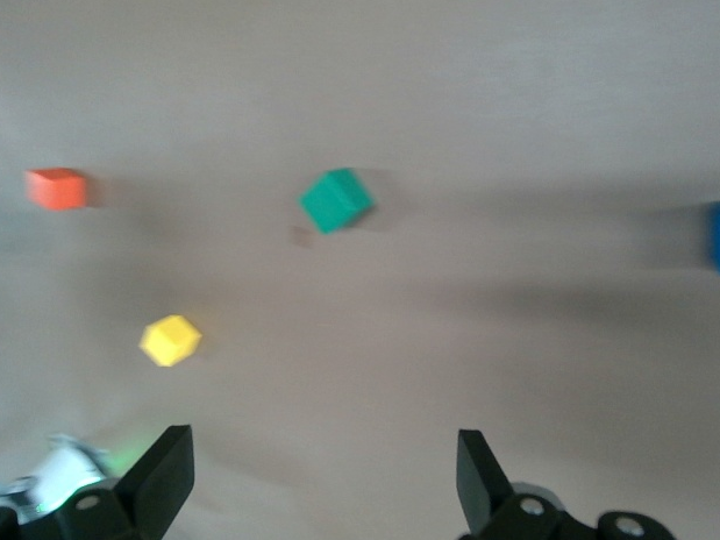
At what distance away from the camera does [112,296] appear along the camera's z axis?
30.13 inches

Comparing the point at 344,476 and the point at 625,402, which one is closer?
the point at 625,402

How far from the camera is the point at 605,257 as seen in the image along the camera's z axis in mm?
408

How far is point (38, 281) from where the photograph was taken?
86.1 cm

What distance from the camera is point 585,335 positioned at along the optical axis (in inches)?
17.16

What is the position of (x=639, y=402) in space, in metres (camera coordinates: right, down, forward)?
(0.270, 0.128, 0.431)

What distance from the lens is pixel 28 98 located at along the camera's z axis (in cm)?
70.8

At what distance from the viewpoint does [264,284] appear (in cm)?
60.2

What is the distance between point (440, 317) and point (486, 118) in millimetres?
212

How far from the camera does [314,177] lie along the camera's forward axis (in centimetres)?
51.9

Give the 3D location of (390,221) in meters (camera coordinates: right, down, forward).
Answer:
(0.033, -0.053, 0.493)

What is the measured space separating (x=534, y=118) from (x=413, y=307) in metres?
0.230

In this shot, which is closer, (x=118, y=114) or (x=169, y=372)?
(x=118, y=114)

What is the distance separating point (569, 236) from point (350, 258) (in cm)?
23.5

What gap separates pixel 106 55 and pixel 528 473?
756 mm

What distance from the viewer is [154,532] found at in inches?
4.78

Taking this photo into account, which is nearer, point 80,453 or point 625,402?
point 625,402

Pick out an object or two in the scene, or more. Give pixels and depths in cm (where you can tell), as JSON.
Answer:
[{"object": "green cube", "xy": [335, 201], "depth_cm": 45.8}, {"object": "blue cube", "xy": [717, 236]}]
